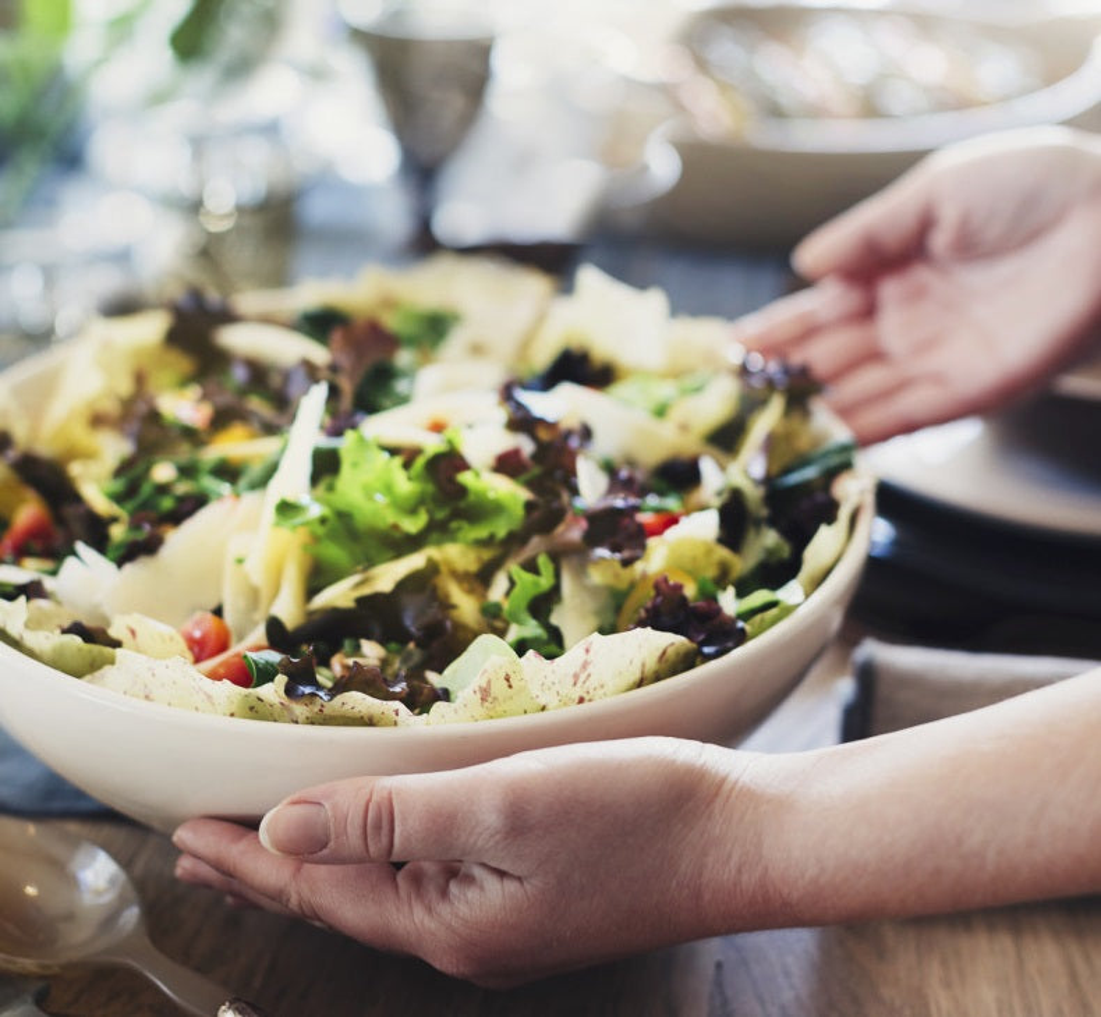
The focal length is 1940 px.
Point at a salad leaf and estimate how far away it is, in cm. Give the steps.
Position in the image: (396, 509)
Opposite edges: (276, 520), (524, 495)
Size in the image = √((524 - 276)² + (520 - 495)²) = 249 px
True size ≈ 8.0 cm
Distance = focal length · true size / size in the image = 1940 · 8.0 / 249 = 62.3 cm
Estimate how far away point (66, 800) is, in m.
0.642
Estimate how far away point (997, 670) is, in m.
0.659
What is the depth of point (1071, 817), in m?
0.532
